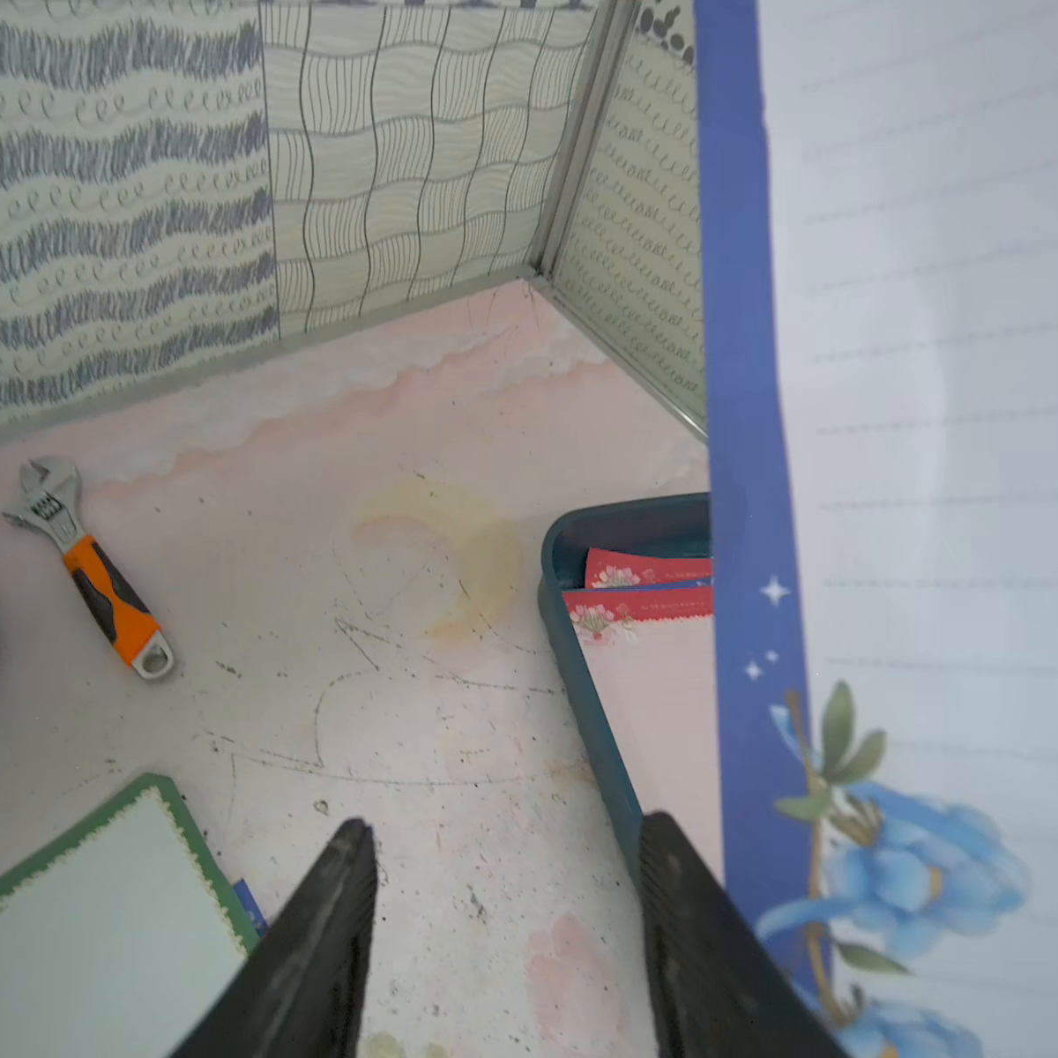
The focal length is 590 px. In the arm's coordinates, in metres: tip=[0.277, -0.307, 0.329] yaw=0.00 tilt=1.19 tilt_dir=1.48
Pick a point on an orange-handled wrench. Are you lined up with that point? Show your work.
Orange-handled wrench: at (90, 558)
Where the gripper would land if it went straight down: (382, 999)
Gap right in the picture ≈ -0.233 m
Gap up in the picture ≈ 0.225 m
Picture right, in the arm's axes = (cos(yaw), sin(yaw)) = (cos(0.00), sin(0.00)) = (1.000, 0.000)
Picture up, in the arm's axes = (-sin(yaw), cos(yaw)) = (0.000, 1.000)
Move = gap right × picture right + gap up × picture up = -0.233 × (1.000, 0.000) + 0.225 × (0.000, 1.000) = (-0.233, 0.225) m
New position = tip + move = (0.277, -0.307) + (-0.233, 0.225) = (0.044, -0.082) m
Length of the move = √((-0.233)² + 0.225²) = 0.324 m
Lined up (within 0.02 m)? 0.324 ≥ 0.02, so no
